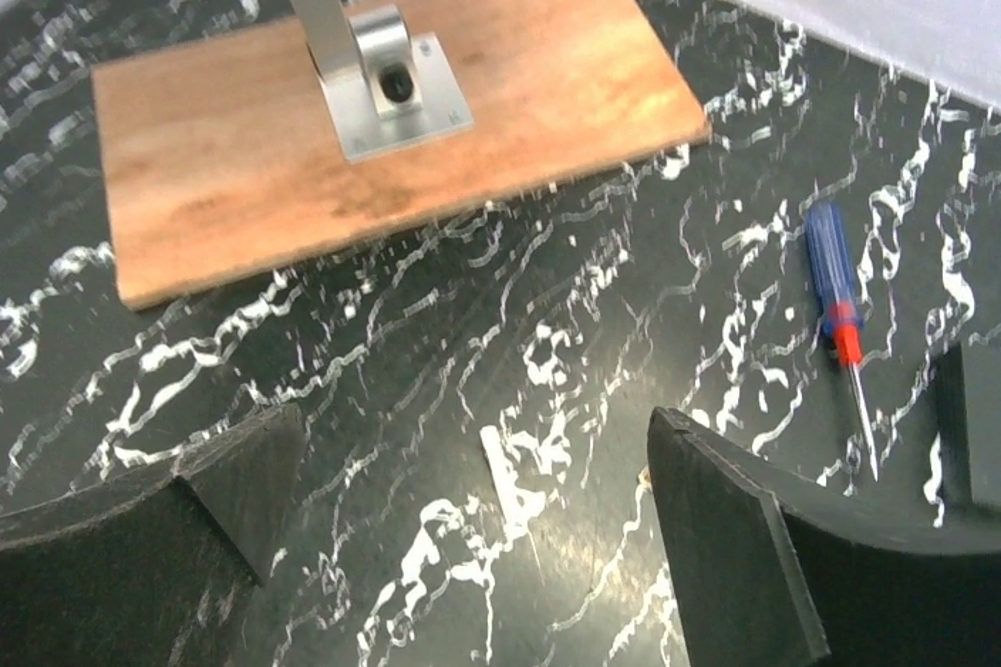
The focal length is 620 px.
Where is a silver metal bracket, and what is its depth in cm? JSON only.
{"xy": [390, 88], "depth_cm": 42.2}
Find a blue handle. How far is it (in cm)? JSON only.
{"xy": [822, 223], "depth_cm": 42.5}
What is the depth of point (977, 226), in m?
0.440
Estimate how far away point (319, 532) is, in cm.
36.2
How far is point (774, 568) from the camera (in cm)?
8.1
